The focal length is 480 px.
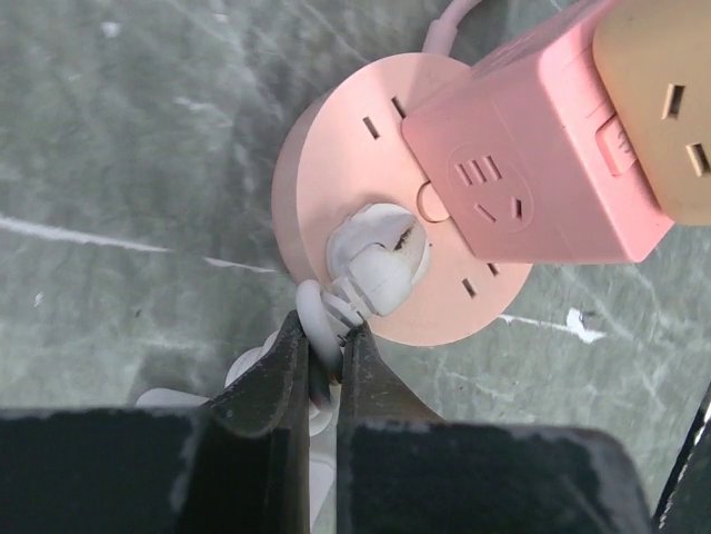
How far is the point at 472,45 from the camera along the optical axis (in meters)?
0.195

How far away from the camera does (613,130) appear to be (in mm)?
100

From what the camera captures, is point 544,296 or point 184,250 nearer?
point 184,250

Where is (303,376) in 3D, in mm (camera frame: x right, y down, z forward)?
(-11, 22, 98)

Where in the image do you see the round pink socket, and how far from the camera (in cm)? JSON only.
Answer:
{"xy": [351, 124], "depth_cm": 14.9}

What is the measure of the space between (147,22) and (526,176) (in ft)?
0.427

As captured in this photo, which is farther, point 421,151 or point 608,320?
point 608,320

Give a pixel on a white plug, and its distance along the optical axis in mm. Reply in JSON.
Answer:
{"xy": [374, 263], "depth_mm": 129}

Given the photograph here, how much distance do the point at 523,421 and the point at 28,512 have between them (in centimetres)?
26.1

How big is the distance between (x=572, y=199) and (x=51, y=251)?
0.164 metres

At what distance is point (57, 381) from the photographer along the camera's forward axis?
6.86 inches

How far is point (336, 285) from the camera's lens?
13.0 centimetres

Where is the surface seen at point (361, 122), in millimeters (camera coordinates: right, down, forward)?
(2, -45, 150)

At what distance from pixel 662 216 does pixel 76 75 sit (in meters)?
0.174

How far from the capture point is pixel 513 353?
24.2 cm

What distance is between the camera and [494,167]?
0.126m

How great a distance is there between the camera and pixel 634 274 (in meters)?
0.257

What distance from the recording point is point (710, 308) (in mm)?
284

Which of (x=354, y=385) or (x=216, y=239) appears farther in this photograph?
(x=216, y=239)
